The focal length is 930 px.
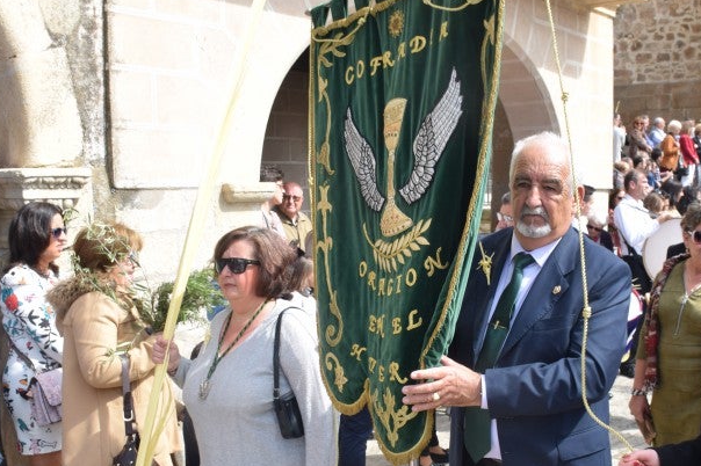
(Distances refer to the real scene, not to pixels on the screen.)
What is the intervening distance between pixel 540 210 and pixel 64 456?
2.29 metres

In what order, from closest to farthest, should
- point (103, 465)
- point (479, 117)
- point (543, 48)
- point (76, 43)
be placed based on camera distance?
1. point (479, 117)
2. point (103, 465)
3. point (76, 43)
4. point (543, 48)

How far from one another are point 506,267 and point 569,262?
0.67ft

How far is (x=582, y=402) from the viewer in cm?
248

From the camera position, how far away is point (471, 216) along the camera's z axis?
230 cm

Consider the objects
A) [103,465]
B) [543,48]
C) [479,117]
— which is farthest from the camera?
[543,48]

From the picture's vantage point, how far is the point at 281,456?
3.07 meters

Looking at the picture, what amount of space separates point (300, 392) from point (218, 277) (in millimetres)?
498

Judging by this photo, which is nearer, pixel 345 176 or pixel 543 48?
pixel 345 176

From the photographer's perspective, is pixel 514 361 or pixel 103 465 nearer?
pixel 514 361

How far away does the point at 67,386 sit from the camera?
387 cm

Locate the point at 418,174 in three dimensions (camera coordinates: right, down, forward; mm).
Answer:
(180, -154, 2457)

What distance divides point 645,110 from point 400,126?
20152 mm

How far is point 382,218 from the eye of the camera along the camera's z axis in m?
2.61

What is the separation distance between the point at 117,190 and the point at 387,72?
3.21m

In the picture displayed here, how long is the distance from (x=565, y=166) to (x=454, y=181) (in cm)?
42

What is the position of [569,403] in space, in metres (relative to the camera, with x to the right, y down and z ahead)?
(0.59, 0.46, 2.46)

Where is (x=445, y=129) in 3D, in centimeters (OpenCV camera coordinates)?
(24, -26, 236)

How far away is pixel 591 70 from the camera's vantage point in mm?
9504

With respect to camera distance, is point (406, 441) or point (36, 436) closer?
point (406, 441)

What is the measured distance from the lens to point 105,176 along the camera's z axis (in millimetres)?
5510

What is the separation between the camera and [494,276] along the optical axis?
9.10 feet

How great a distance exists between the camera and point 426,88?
2426mm
